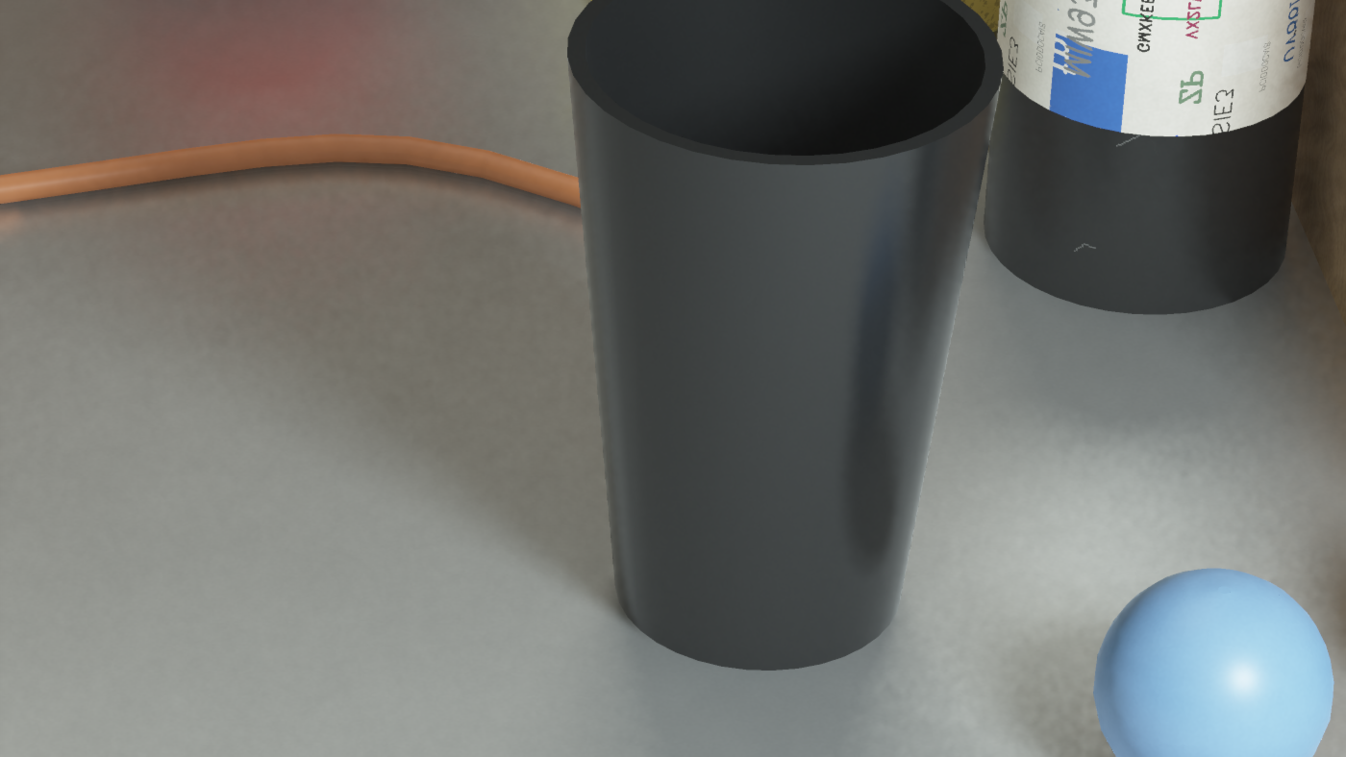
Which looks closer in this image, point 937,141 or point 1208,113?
point 937,141

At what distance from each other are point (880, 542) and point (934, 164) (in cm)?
8.0

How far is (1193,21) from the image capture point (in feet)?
3.117

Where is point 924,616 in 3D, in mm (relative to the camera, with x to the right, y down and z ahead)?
(44, 42, 899)

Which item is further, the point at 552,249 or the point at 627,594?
the point at 552,249

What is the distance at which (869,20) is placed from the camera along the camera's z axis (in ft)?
2.871

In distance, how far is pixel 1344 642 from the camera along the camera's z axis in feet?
2.942

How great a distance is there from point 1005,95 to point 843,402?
0.494 feet

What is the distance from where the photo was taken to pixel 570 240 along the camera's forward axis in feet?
3.285

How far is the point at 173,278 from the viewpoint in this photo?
0.985 metres

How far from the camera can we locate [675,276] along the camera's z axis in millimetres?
836

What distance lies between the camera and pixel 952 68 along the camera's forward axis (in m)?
0.864

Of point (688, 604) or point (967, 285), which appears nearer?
point (688, 604)

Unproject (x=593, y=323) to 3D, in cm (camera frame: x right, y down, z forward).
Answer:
(-1.4, -0.9, 86.8)

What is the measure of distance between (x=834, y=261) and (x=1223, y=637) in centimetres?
8.9

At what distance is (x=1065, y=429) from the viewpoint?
95.1cm

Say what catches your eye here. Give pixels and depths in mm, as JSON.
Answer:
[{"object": "cup", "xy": [773, 301], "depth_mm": 833}]

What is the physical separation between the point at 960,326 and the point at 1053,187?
32 millimetres
